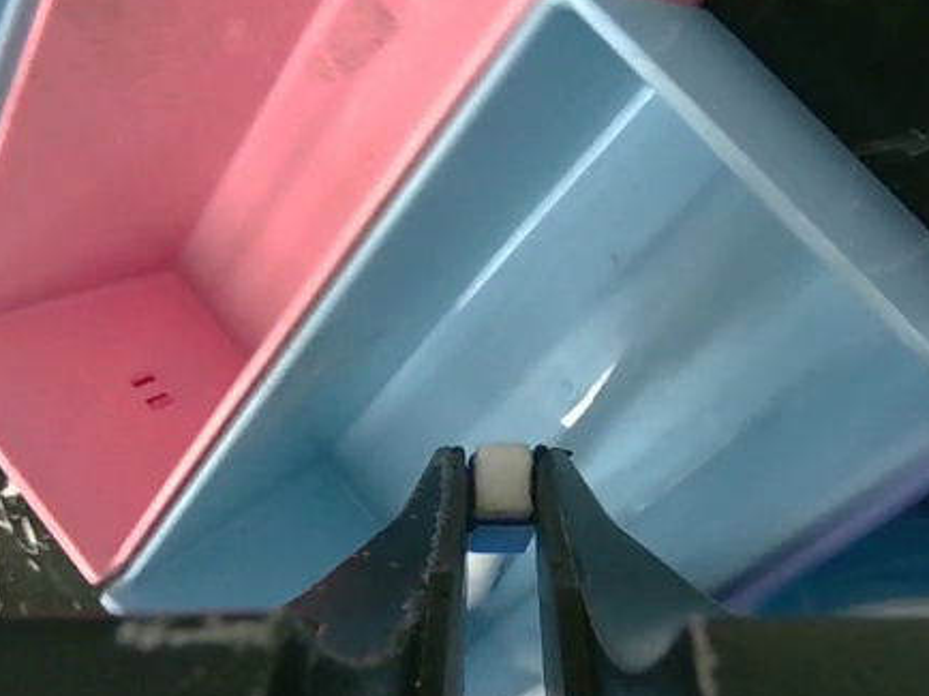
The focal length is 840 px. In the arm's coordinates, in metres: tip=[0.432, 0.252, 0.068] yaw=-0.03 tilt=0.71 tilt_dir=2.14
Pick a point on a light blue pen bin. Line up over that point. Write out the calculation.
Light blue pen bin: pixel (638, 268)
Where the gripper would land: (607, 379)
Offset right in the image ~ 0.007 m
Offset up in the image ~ 0.026 m
Image right, in the arm's axes = (cos(yaw), sin(yaw)) = (cos(-0.03), sin(-0.03)) = (1.000, -0.030)
Image up, in the arm's axes = (-sin(yaw), cos(yaw)) = (0.030, 1.000)
Move = offset right * image right + offset up * image up = 0.007 * (1.000, -0.030) + 0.026 * (0.030, 1.000) = (0.008, 0.026) m
New position = tip + move = (0.432, 0.252) + (0.008, 0.026) = (0.440, 0.278) m
Length of the move = sqrt(0.008**2 + 0.026**2) = 0.027 m
Lined up before moving (within 0.02 m)? 0.027 >= 0.02, so no
